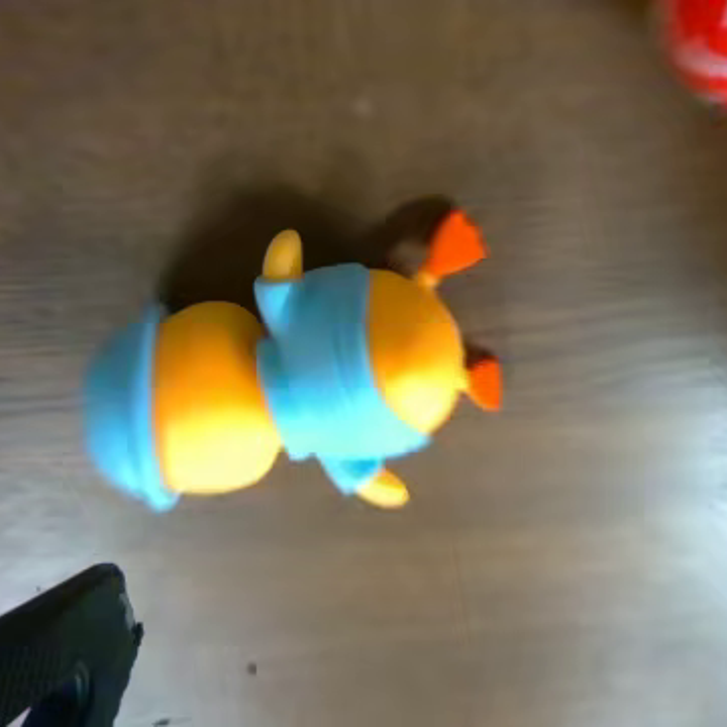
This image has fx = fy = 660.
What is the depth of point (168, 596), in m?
0.243
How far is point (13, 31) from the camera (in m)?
0.169
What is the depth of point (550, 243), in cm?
20.3
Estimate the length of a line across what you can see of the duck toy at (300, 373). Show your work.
Physical span ≈ 11.6 cm
Opposite edges: (86, 399), (485, 352)
Apparent span = √((485 − 86)² + (399 − 352)²) = 402 px
